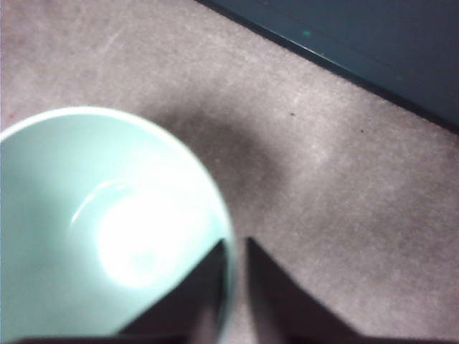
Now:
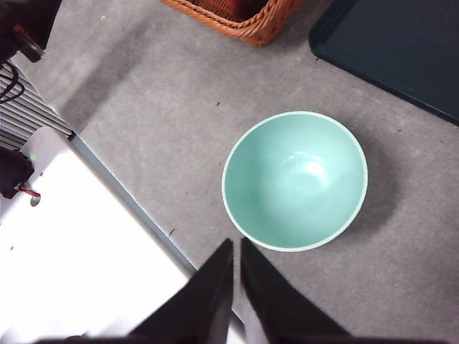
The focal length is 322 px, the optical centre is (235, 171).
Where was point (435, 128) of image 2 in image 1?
[350, 107]
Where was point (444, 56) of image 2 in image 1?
out of view
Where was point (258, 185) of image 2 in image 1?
[52, 245]
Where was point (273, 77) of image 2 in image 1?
[62, 14]
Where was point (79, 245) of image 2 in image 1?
out of view
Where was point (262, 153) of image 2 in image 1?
[39, 187]
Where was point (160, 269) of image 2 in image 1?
out of view
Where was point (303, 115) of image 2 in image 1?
[89, 115]
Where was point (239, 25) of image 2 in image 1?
out of view
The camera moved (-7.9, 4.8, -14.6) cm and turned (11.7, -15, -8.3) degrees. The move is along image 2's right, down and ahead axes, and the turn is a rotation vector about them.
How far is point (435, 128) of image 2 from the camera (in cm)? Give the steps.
Match in image 1: (350, 107)
Lens distortion: small
Without the rotation = (350, 107) rotated by (-11.7, 15, 8.3) degrees = (459, 195)
Shift in y = 195 − 128 = 67 px
Pixels from centre = 195 − 171 = 24 px
Depth = (focal length × move down − pixels from centre × move ahead) ÷ shift = (322 × 4.8 − 24 × (-14.6)) ÷ 67 = (1545.6 − (-350.4)) ÷ 67 = 1896 ÷ 67 = 28.3 cm
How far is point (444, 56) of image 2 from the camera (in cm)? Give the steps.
Match in image 1: out of view, so can't triangulate
Depth by eye ≈ 30.0 cm
